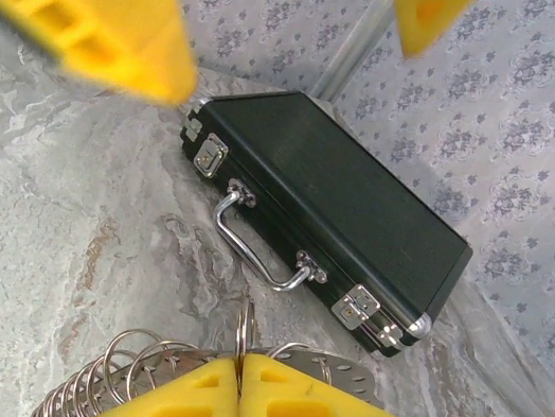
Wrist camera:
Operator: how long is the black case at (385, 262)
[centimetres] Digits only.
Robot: 28.8
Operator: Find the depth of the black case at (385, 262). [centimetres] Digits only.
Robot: 35.8
